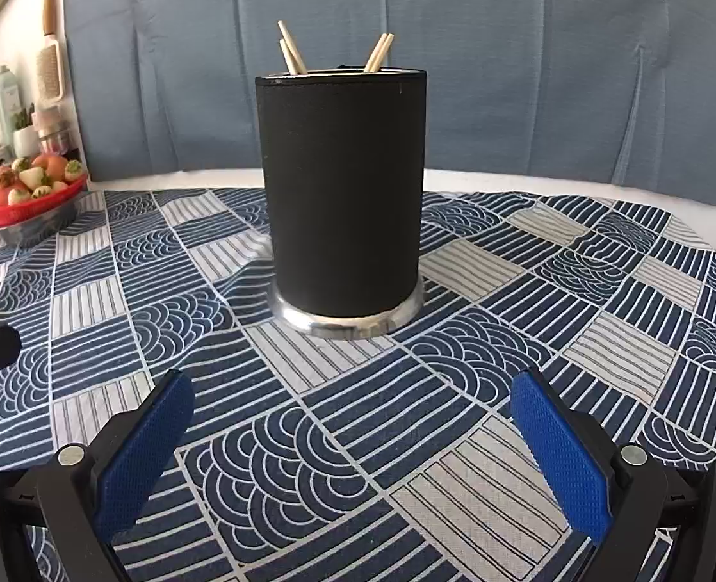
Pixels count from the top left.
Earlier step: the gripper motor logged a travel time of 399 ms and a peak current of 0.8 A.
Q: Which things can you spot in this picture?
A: I can see a black cylindrical container with pale wooden sticks in it, a red basket of round red and whitish items, a bottle, a hanging brush, a patterned cloth, a blue-grey fabric backdrop and two blue-padded gripper fingers.
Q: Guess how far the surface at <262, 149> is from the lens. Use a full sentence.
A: In camera coordinates, the surface at <262, 149> has a depth of 20.9 centimetres.
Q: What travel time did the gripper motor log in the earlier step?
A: The gripper motor logged a travel time of 399 ms.
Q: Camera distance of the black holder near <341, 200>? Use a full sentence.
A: Looking through the camera, the black holder near <341, 200> is about 21.1 centimetres away.
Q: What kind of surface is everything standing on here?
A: Things are standing on a surface covered with a navy and off-white patchwork-style cloth with stripes and wave-like arcs.
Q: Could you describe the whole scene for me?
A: A black cylindrical container with a shiny metal base stands on a patterned blue and white cloth, with a few pale wooden sticks poking out of its top. A blue-grey fabric hangs behind it, and a red basket of small round items sits at the left edge along with some bottles and a brush. Two blue-padded gripper fingers reach in from the bottom corners.
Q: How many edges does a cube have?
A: Twelve edges
